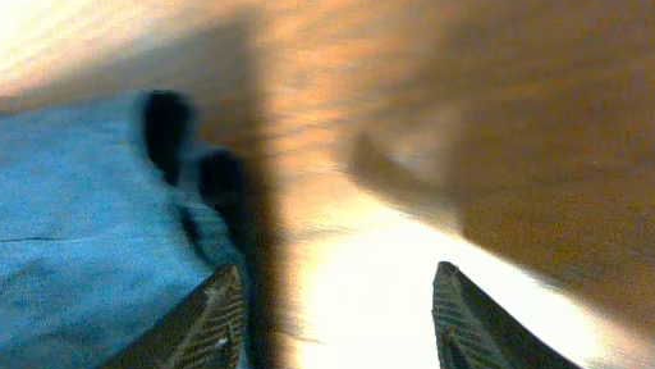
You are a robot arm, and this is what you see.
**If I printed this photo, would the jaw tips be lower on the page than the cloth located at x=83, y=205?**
Yes.

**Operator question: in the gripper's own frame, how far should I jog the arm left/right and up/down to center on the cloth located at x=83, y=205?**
Shift 4 in left and 1 in down.

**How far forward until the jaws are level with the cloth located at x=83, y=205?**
About 3 in.

